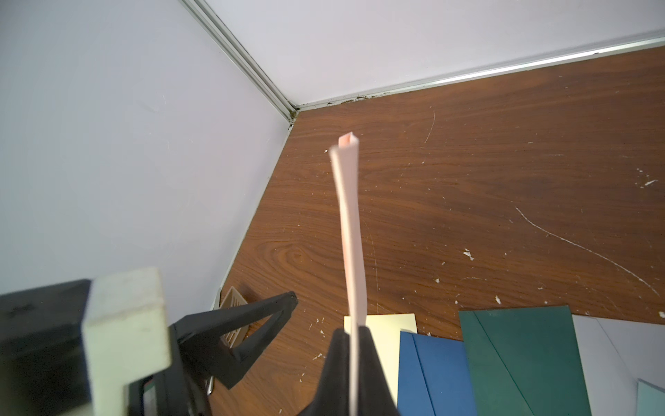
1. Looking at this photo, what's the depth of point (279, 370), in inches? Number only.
15.1
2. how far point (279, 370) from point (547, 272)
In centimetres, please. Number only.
41.1
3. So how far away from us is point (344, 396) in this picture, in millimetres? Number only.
63
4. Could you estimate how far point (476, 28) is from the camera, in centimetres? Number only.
37.3
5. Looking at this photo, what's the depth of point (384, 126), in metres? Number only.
0.520
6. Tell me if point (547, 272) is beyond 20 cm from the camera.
yes
